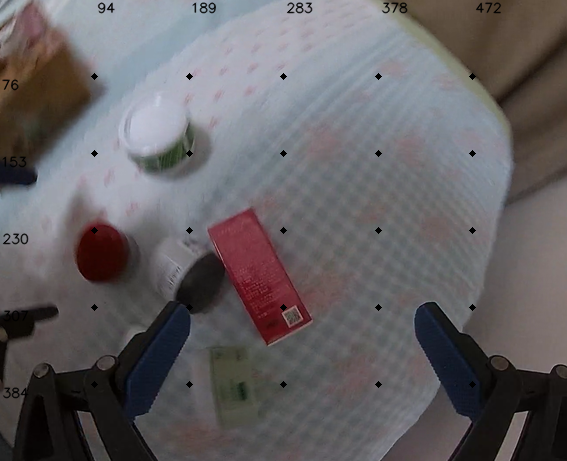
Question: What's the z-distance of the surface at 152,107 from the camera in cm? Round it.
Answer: 21 cm

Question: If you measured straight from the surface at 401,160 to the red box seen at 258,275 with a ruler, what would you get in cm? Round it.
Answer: 22 cm

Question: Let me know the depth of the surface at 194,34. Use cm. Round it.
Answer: 29 cm

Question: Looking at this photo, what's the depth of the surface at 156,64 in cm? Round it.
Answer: 27 cm

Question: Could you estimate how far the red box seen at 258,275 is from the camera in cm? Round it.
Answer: 19 cm

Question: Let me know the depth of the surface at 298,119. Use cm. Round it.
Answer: 28 cm

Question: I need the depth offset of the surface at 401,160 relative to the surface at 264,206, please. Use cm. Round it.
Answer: 4 cm

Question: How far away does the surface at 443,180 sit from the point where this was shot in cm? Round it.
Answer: 30 cm

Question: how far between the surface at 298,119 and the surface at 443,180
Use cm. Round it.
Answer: 20 cm

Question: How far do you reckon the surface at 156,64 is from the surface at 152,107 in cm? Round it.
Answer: 12 cm

